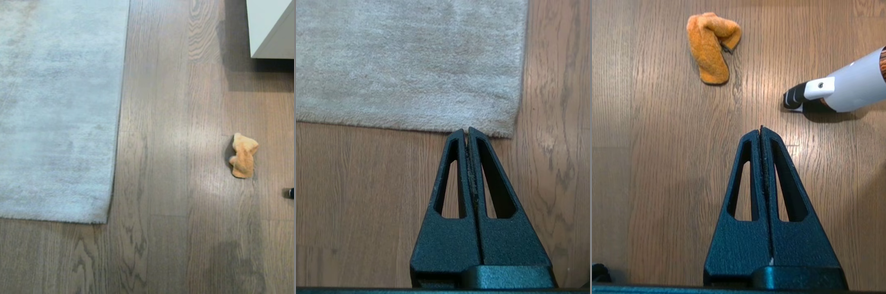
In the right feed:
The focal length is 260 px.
What's the depth of the cloth @ (x=711, y=47) in this frame? Use centimeters. Tell me briefly.
Approximately 52.4 centimeters.
Now find how far point (x=747, y=21) is from point (x=748, y=97). Use centimeters. Tell me briefly.
Roughly 18.4 centimeters.
How far is point (x=725, y=45) from me, looking through this camera? Use centimeters. Tell me briefly.
Close to 59.0 centimeters.
